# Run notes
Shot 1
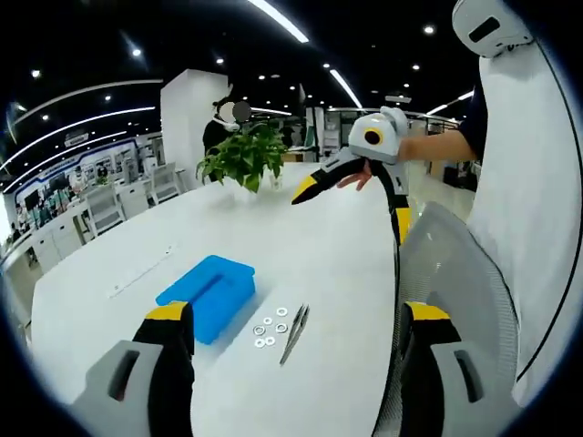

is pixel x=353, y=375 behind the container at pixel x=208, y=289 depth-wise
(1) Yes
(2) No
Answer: 2
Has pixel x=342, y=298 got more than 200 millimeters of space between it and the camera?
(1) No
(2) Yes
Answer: 2
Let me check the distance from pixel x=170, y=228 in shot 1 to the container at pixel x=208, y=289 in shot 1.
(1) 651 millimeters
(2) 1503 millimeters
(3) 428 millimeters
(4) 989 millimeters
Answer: 3
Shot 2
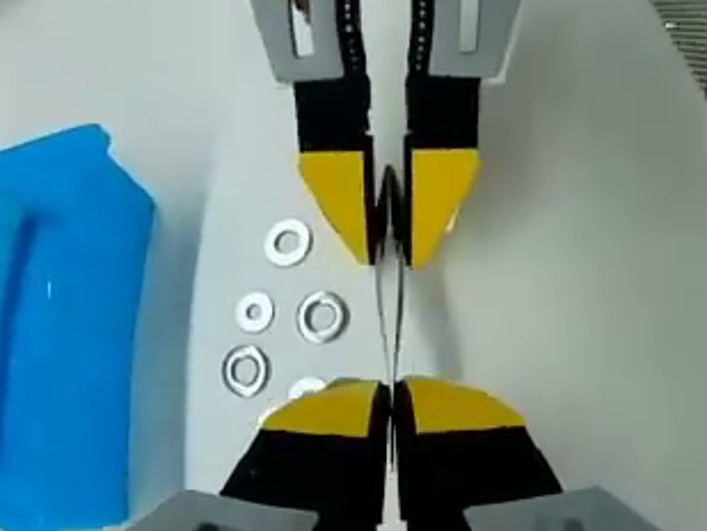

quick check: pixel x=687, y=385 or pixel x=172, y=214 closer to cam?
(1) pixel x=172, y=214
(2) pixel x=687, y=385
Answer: 2
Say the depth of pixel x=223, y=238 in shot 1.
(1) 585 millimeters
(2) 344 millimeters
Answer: 1
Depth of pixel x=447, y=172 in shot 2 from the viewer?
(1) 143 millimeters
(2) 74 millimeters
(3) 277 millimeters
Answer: 1
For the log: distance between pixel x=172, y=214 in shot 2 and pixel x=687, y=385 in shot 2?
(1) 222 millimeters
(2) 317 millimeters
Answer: 1
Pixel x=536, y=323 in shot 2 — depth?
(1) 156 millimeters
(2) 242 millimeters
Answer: 1
